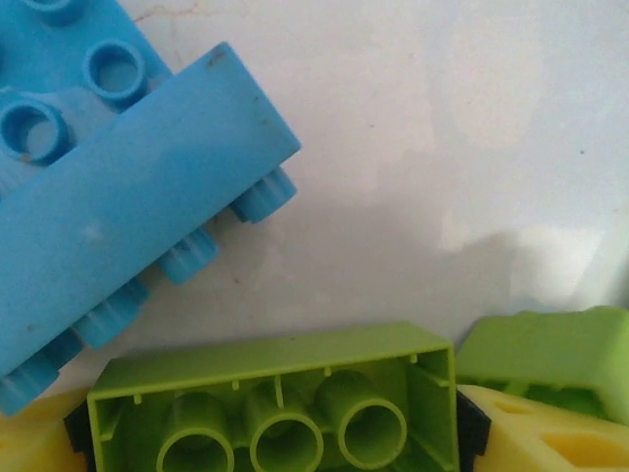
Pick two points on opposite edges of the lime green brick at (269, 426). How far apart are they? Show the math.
Actual size ≈ 6.3 cm
Edges: (94, 438), (455, 415)
Apparent size = √((455 − 94)² + (438 − 415)²) = 362 px
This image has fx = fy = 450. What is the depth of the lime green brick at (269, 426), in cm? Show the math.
Distance = focal length × actual size / apparent size = 450 × 6.3 / 362 = 7.8 cm
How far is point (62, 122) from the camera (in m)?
0.070
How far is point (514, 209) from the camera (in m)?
0.106
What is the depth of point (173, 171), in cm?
6.4
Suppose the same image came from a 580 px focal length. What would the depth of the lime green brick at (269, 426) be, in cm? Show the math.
Distance = focal length × actual size / apparent size = 580 × 6.3 / 362 = 10.1 cm
